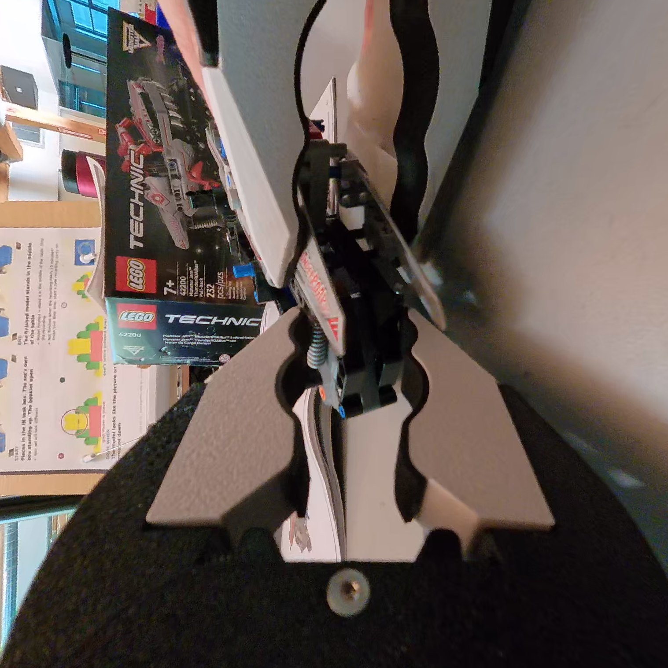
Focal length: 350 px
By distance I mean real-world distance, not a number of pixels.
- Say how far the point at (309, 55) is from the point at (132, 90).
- about 16.9 centimeters
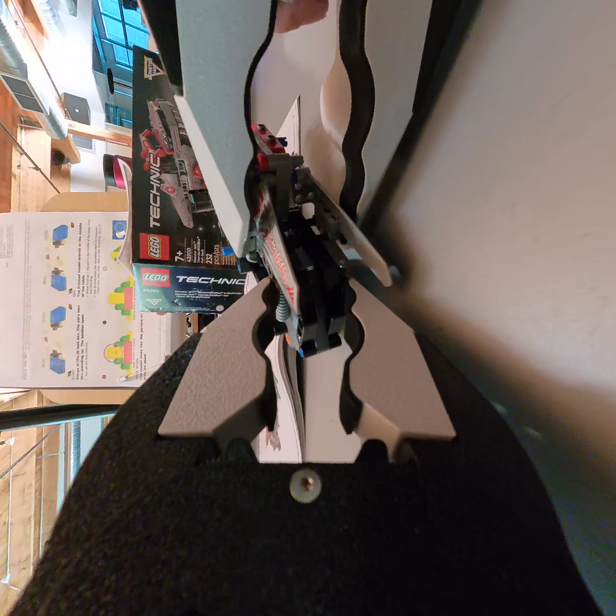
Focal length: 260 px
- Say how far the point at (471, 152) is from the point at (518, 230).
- about 3.5 centimeters
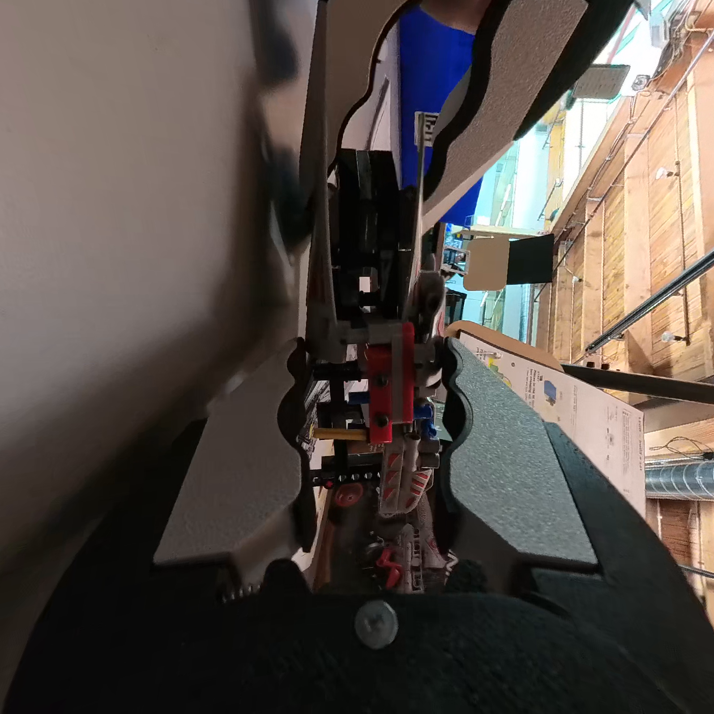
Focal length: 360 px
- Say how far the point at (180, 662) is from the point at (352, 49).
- about 16.2 centimeters
